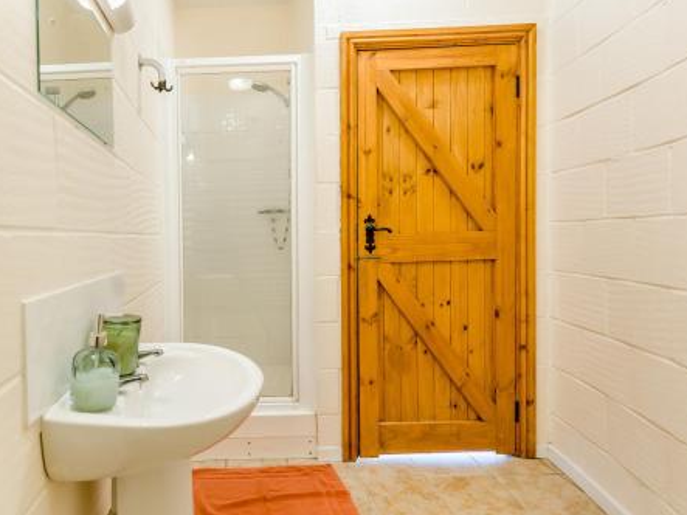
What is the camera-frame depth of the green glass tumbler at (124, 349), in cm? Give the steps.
Edge pixels: (121, 313), (121, 377)
Real span parallel to the image plane: about 16.8 cm
Span in the image = 377 - 313 = 64 px
Focal length: about 510 px
Depth = focal length * real span / span in the image = 510 * 16.8 / 64 = 133.9 cm
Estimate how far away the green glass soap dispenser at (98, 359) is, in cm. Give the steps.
Edge pixels: (100, 315), (100, 413)
Real span parallel to the image plane: about 20.6 cm
Span in the image = 413 - 315 = 98 px
Depth = focal length * real span / span in the image = 510 * 20.6 / 98 = 107.2 cm
